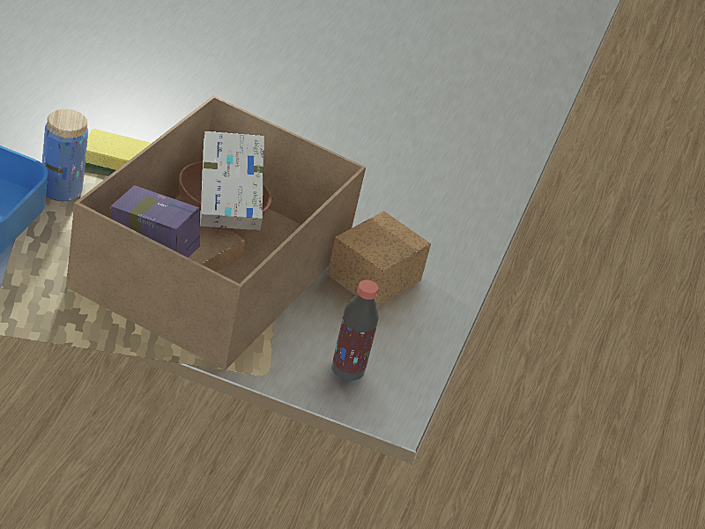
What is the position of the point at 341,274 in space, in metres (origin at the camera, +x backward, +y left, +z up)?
(-2.779, 0.018, -0.017)

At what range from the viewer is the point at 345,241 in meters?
2.75

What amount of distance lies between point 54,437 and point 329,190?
950mm

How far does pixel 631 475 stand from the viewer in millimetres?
3643

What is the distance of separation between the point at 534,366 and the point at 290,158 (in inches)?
48.55

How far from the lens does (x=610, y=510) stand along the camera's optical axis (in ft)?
11.64

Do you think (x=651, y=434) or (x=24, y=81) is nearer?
(x=24, y=81)

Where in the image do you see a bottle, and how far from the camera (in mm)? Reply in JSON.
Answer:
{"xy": [357, 333], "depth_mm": 2552}

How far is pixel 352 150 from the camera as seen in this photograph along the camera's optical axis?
310.0 centimetres

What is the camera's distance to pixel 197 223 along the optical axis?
8.463ft

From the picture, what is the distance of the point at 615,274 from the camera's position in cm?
419.5

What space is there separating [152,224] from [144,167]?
199mm

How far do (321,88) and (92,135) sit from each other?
515 mm

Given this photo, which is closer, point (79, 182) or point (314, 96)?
point (79, 182)

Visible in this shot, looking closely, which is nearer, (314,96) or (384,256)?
(384,256)

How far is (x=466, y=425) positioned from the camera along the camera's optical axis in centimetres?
367.0

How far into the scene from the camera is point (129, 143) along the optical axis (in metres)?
2.93

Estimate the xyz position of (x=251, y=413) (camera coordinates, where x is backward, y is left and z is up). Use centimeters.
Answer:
(-357.4, 21.5, -31.9)
